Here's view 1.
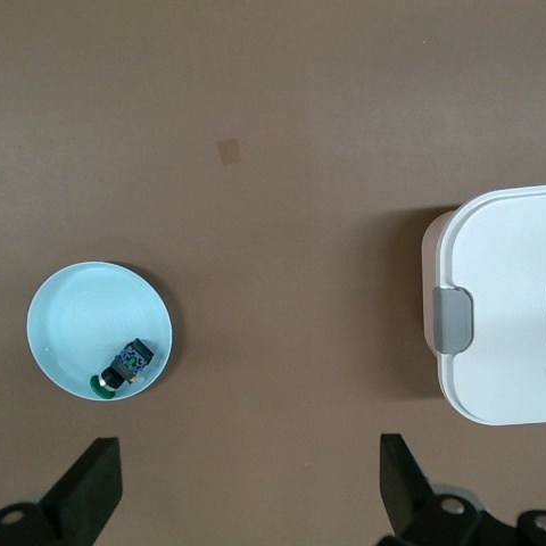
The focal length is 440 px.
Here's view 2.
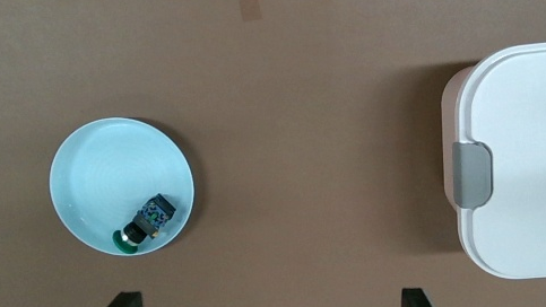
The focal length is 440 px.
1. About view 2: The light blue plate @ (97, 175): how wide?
187 millimeters
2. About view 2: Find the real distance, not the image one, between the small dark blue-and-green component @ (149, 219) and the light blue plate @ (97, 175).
96 millimeters
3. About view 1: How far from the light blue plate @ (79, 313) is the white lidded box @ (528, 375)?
532 millimeters
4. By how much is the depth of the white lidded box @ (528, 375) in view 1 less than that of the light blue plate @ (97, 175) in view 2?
140 millimeters
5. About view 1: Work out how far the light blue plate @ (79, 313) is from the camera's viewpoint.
575 millimeters
